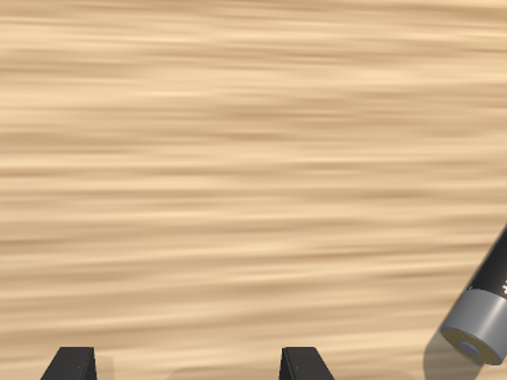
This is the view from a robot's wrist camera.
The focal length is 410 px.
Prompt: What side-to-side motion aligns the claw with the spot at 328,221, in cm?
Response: 5.8 centimeters right.

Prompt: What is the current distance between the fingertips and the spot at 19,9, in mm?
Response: About 162 millimeters.

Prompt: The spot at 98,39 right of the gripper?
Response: No.

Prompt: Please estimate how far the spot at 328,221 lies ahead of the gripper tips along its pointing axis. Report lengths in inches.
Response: About 2.1 inches.

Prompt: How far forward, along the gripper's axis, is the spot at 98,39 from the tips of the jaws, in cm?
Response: About 9.0 centimeters.

